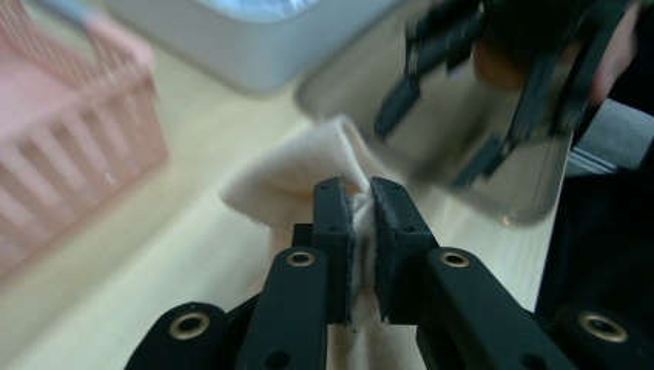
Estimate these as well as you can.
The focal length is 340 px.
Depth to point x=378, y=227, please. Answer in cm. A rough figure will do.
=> about 9 cm
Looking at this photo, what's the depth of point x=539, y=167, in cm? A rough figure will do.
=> about 28 cm
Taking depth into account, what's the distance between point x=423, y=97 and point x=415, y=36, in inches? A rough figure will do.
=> about 5 in
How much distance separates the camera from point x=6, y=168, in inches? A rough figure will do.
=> about 6 in
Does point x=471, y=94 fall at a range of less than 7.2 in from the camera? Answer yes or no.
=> no
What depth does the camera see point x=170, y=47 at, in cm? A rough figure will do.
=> about 31 cm
